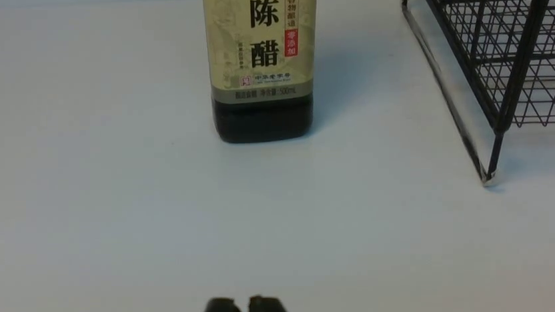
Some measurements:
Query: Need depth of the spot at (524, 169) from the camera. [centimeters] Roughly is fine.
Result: It's 38 centimeters away.
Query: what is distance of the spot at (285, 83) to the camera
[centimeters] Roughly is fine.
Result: It's roughly 37 centimeters from the lens.
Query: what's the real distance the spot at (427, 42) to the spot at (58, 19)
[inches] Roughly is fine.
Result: That's roughly 13 inches.
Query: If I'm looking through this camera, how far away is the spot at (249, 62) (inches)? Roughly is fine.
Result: 14 inches or so.
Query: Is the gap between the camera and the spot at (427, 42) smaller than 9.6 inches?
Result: no
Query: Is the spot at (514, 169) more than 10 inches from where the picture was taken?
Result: yes
